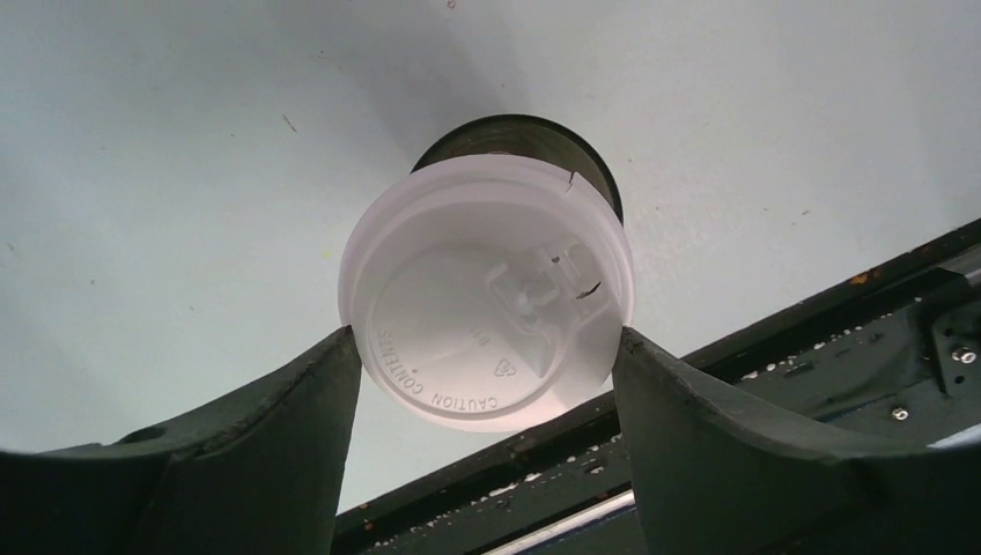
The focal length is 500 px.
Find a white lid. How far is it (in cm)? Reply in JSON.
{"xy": [485, 248], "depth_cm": 13.2}
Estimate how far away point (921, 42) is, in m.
0.268
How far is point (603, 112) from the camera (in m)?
0.272
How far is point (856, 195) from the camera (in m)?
0.295
